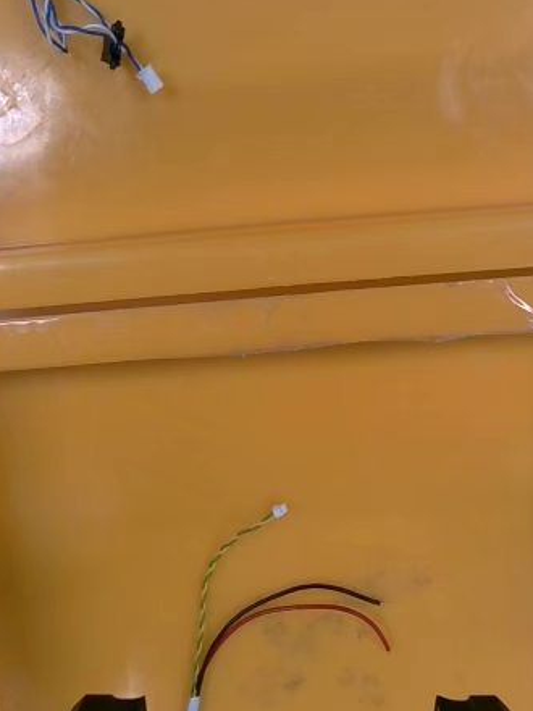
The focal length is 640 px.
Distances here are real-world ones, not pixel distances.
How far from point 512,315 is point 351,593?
0.15 metres

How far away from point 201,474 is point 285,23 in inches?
6.70

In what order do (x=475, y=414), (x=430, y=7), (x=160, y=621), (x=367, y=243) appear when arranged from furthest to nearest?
(x=160, y=621), (x=475, y=414), (x=430, y=7), (x=367, y=243)

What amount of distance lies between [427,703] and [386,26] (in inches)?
10.87

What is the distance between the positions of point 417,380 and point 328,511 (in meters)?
0.07

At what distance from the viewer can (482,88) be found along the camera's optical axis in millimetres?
231

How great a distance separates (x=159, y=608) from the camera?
271 millimetres

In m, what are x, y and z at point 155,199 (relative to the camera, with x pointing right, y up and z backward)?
(-0.041, 0.057, -0.243)

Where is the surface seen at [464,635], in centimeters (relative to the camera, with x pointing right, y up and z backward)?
(8.6, -12.2, -26.6)

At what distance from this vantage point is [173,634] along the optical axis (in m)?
0.27

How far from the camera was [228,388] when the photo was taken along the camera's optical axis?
0.25 meters

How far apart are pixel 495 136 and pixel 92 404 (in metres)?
0.18

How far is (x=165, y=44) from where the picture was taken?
0.766ft

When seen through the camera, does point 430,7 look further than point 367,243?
Yes

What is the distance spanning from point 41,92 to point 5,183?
0.115ft

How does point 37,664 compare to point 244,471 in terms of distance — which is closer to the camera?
point 244,471

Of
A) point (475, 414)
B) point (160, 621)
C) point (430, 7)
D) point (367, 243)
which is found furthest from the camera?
point (160, 621)

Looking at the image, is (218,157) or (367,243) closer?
(367,243)

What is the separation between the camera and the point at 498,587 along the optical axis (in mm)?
261

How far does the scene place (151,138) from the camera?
0.785 feet

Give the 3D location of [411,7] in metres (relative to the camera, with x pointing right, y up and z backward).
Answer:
(0.050, 0.120, -0.227)

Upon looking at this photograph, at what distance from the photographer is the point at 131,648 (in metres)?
0.28

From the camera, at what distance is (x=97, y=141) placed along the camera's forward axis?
0.790 feet
